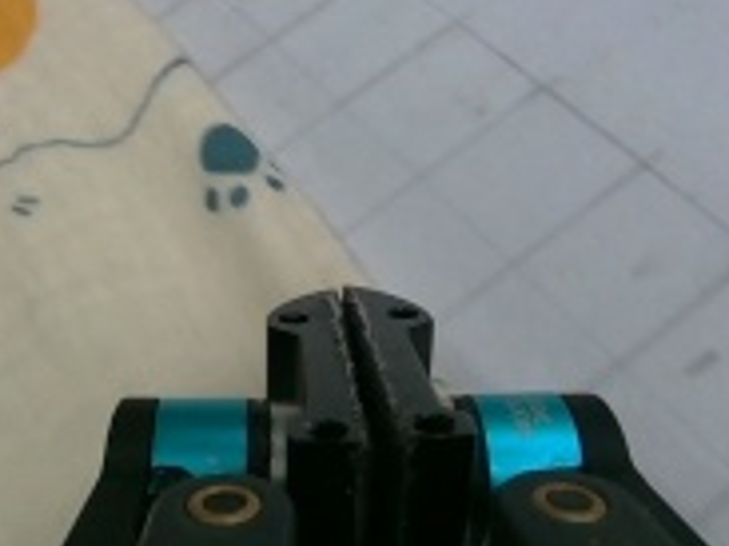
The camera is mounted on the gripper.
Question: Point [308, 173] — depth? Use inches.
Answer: Depth: 5.3 inches.

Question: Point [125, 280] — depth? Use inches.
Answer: Depth: 5.0 inches.

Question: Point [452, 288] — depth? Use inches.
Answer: Depth: 4.8 inches.

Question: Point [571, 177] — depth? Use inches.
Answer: Depth: 5.1 inches.

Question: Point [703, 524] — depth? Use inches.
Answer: Depth: 4.1 inches.

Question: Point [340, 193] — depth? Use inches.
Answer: Depth: 5.2 inches.

